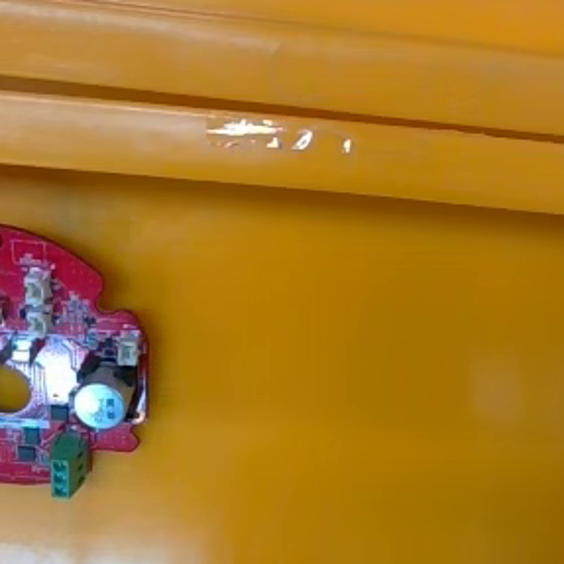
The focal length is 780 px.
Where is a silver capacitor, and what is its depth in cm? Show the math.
Pixel: (103, 397)
Endpoints: (81, 421), (124, 377)
Apparent span = sqrt((124 - 81)**2 + (421 - 377)**2) = 62 px
Physical span ~ 1.8 cm
Depth = focal length * physical span / apparent span = 780 * 1.8 / 62 = 22.6 cm
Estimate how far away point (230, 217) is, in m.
0.23
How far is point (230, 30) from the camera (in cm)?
15.8
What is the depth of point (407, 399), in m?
0.26
